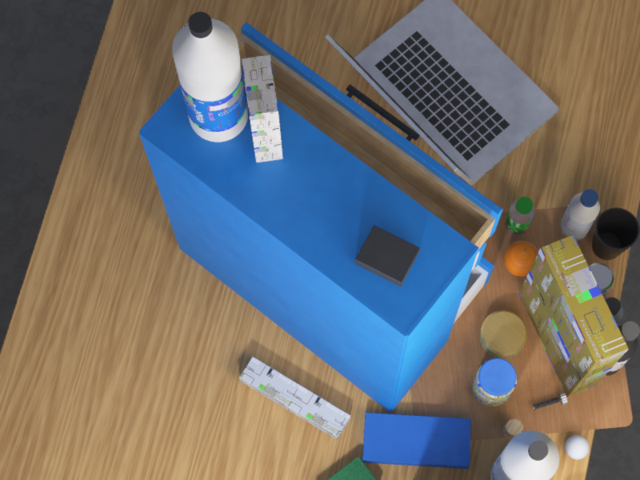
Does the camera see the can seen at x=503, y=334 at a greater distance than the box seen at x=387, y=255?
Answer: Yes
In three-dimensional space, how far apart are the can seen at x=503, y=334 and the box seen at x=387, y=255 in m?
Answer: 0.63
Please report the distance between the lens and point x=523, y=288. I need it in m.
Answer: 2.61
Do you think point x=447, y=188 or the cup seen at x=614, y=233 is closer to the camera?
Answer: point x=447, y=188
